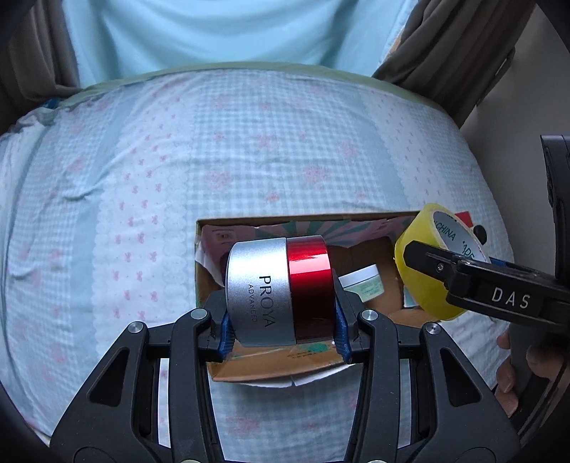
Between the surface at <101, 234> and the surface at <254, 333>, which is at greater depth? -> the surface at <101, 234>
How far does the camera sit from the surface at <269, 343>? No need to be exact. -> 0.09 m
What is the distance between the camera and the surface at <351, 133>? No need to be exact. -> 0.48 m
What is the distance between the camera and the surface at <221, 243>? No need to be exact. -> 0.28 m
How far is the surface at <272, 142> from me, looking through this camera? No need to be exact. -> 0.42 m
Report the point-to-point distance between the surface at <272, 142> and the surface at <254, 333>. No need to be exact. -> 0.40 m
